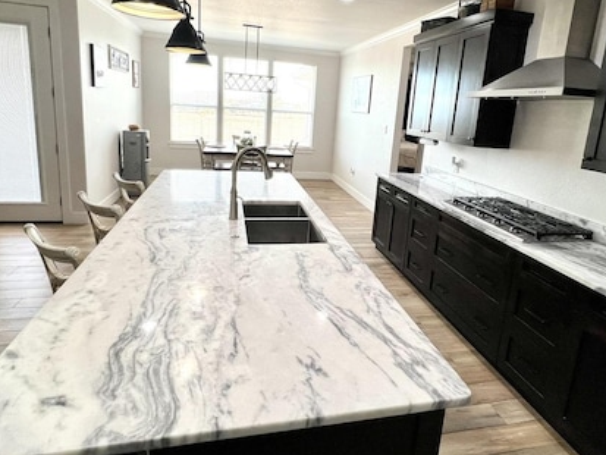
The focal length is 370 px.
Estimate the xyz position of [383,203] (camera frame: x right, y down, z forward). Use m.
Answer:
(0.87, -0.28, 3.87)

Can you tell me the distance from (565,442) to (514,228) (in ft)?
3.59

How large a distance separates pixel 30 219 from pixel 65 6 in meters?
2.46

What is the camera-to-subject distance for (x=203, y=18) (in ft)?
16.4

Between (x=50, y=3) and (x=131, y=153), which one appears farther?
(x=131, y=153)

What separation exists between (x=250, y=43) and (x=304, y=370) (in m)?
6.97

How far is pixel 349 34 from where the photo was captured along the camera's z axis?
17.3 ft

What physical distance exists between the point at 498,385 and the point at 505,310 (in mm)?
453

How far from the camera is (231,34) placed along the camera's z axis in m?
6.18

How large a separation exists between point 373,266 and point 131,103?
506 cm

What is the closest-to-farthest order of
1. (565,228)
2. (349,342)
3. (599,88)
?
(349,342)
(599,88)
(565,228)

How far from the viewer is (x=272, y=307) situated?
124 cm

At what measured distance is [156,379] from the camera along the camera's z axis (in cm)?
92

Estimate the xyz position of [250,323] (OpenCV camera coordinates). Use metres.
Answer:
(-0.15, 0.27, 1.15)

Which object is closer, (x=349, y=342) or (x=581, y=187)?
(x=349, y=342)

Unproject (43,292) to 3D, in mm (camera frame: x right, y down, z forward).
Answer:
(-2026, 477, 3112)

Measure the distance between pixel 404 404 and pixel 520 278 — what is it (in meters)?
1.57

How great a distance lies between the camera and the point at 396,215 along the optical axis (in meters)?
3.55

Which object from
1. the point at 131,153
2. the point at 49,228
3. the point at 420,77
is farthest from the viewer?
the point at 131,153

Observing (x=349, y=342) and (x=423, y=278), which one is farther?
(x=423, y=278)

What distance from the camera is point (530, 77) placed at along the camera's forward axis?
2139 millimetres

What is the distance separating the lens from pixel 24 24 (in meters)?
3.85

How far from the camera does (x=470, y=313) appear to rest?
8.40 feet
